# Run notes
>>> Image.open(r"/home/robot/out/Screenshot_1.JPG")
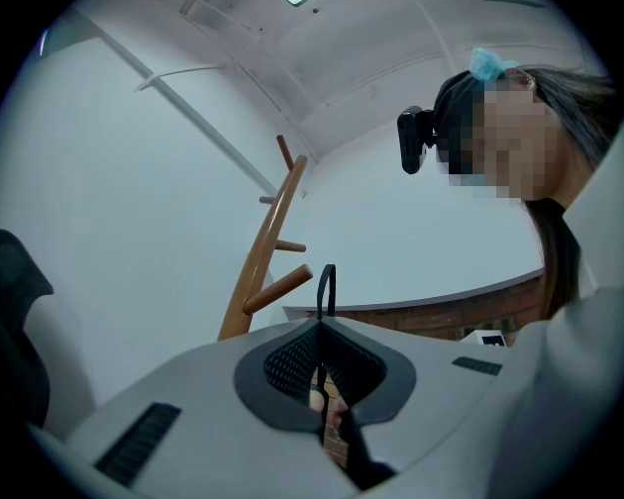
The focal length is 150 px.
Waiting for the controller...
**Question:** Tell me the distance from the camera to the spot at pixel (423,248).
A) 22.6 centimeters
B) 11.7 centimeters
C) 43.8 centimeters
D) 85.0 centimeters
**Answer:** C) 43.8 centimeters

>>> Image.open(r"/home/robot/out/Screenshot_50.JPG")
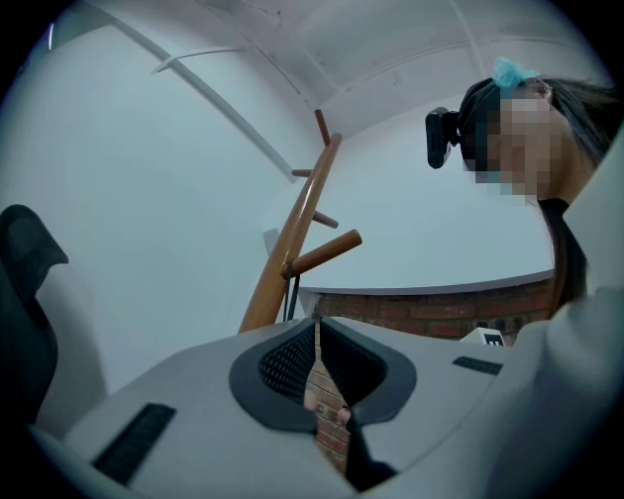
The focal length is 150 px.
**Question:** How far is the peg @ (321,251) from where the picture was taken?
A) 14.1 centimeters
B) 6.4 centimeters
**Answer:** A) 14.1 centimeters

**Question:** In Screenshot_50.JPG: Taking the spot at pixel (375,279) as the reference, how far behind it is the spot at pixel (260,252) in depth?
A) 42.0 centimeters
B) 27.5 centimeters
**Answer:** B) 27.5 centimeters

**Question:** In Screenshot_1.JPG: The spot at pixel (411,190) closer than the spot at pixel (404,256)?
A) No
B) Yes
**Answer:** A) No

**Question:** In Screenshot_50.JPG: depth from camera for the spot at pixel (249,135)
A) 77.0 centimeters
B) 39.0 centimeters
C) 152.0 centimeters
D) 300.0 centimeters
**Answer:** A) 77.0 centimeters

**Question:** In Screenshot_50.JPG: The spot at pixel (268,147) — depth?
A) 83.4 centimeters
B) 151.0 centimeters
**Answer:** A) 83.4 centimeters

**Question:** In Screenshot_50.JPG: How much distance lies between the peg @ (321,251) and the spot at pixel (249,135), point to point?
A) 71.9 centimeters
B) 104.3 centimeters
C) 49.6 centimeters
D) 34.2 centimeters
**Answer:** B) 104.3 centimeters

